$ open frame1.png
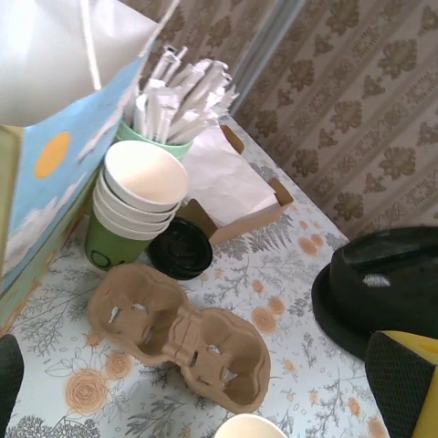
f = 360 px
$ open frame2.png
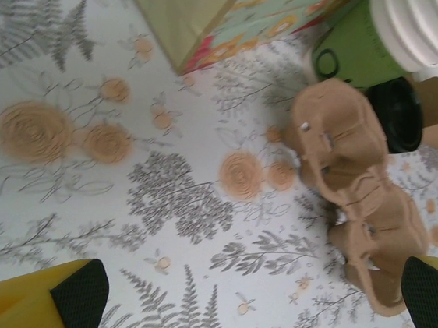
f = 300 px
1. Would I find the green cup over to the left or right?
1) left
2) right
2)
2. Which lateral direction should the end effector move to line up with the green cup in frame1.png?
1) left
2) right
1)
